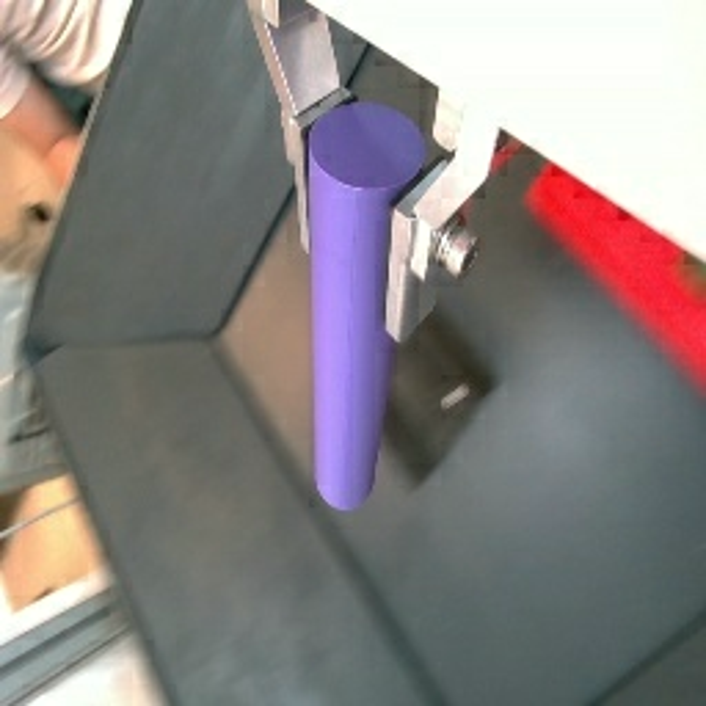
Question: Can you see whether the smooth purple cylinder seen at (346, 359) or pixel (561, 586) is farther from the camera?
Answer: Pixel (561, 586)

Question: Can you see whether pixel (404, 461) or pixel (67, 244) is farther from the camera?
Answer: Pixel (67, 244)

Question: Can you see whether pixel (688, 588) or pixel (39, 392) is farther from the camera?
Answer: Pixel (39, 392)

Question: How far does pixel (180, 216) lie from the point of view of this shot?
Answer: 51.3 cm

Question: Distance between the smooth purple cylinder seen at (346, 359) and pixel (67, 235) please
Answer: 49.7 cm

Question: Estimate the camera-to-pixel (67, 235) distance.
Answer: 50.7 cm

